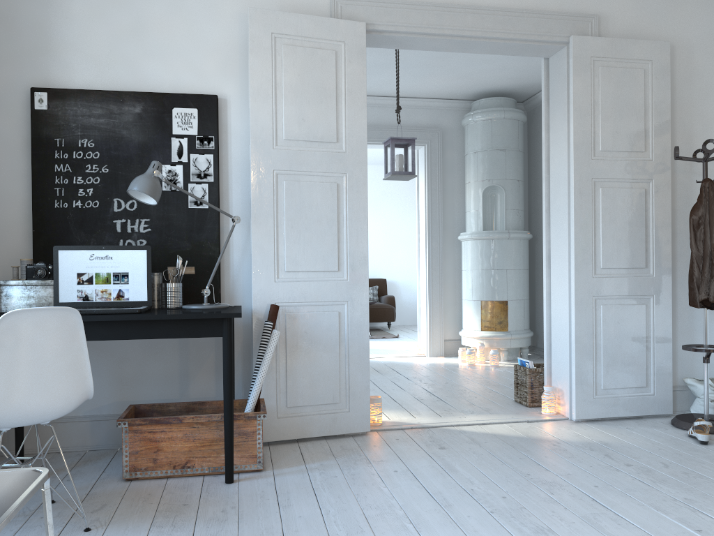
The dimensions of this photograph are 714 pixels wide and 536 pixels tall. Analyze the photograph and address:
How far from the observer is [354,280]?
11.5ft

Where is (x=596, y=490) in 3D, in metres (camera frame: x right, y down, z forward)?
(1.01, 0.89, 2.60)

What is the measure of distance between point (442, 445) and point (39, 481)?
7.43 feet

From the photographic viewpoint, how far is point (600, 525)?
7.38 feet

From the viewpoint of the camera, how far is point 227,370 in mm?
2732

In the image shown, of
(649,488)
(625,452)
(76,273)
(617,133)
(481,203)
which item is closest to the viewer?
(649,488)

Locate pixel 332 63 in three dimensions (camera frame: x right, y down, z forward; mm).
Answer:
(-134, -1200, 3445)

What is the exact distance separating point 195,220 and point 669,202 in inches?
113

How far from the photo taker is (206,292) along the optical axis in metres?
3.14

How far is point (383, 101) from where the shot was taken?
6628 mm

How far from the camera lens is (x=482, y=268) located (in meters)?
6.37

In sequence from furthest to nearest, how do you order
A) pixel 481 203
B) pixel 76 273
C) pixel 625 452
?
1. pixel 481 203
2. pixel 625 452
3. pixel 76 273

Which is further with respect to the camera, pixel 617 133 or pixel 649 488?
pixel 617 133

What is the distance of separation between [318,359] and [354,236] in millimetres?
716

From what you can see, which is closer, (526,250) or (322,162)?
(322,162)

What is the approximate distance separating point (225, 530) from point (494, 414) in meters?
2.21

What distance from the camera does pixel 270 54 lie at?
10.9ft

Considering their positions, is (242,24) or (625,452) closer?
(625,452)

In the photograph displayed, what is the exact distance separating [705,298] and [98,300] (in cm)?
326

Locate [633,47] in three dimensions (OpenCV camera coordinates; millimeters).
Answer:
(1703, -1429, 3808)

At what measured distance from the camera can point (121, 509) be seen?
8.02 ft

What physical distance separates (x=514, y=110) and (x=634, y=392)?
139 inches

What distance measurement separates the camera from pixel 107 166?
10.7 ft
